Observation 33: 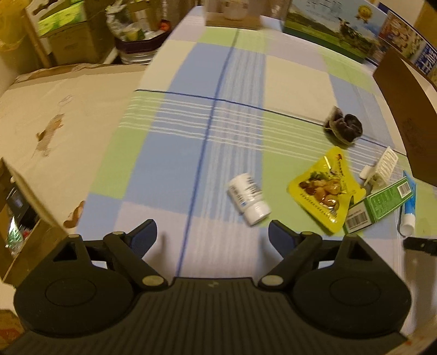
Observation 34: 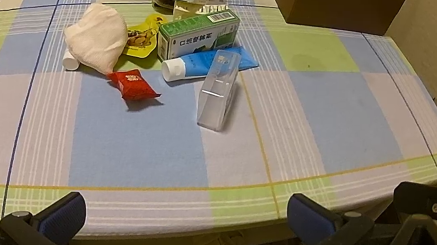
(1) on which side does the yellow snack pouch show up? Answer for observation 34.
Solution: left
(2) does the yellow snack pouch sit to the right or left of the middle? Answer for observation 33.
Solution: right
